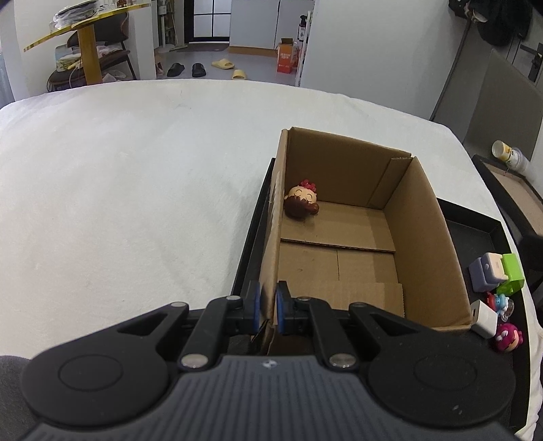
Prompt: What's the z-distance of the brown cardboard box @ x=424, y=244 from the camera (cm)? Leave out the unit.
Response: 20.6

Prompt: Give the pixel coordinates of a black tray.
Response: x=475, y=221

